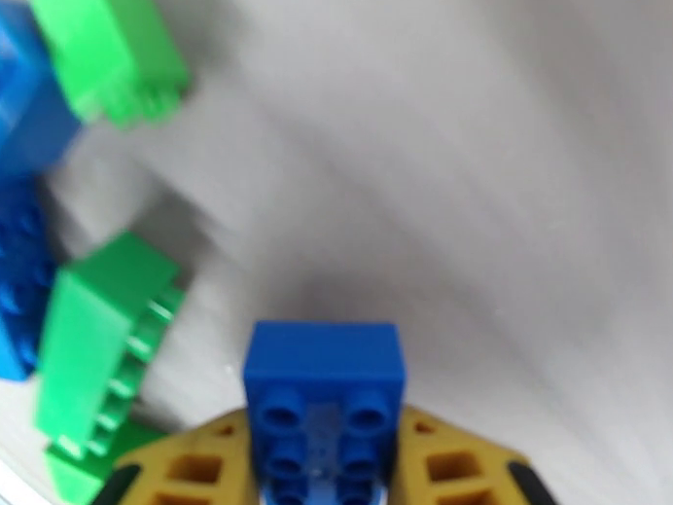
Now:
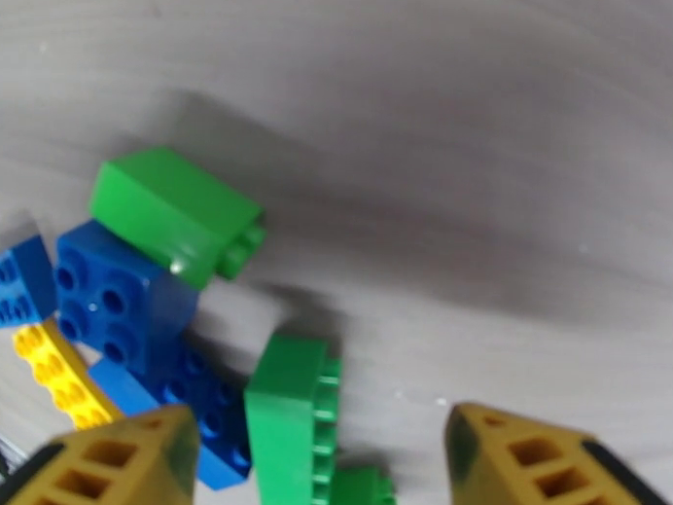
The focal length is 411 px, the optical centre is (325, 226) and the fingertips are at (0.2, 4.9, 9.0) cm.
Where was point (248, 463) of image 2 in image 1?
[34, 363]
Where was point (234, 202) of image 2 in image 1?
[166, 47]
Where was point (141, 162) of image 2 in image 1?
out of view
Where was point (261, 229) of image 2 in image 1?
[177, 98]
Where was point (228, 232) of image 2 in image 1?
[144, 66]
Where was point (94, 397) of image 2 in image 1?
out of view
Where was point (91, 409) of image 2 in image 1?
out of view
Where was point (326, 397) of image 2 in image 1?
[150, 327]
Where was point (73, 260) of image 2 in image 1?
out of view
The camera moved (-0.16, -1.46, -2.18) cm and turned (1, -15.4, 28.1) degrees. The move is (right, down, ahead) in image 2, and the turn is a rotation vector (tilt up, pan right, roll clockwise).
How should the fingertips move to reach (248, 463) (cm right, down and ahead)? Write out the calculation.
Match in image 1: (34, 363)
Lens distortion: too large to triangulate
Depth by eye ≈ 11.7 cm
Right of the camera ≈ -2.6 cm
Down from the camera ≈ 7.9 cm
From the fingertips = (right, down, depth) - fingertips = (-2.6, 7.9, 11.7) - (0.2, 4.9, 9.0) = (-2.8, 3.0, 2.7) cm
If I closed now, would that point be between the fingertips? no
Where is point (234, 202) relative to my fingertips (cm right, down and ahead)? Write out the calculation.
Match in image 1: (166, 47)
Lens distortion: too large to triangulate
Depth by eye ≈ 10.8 cm
Right of the camera = (x - centre x) · depth / focal length = (234 - 325) · 10.8 / 411 = -2.4 cm
Down from the camera = (y - centre y) · depth / focal length = (202 - 226) · 10.8 / 411 = -0.6 cm
From the fingertips = (right, down, depth) - fingertips = (-2.4, -0.6, 10.8) - (0.2, 4.9, 9.0) = (-2.6, -5.5, 1.8) cm
If I closed now, would that point be between the fingertips? no
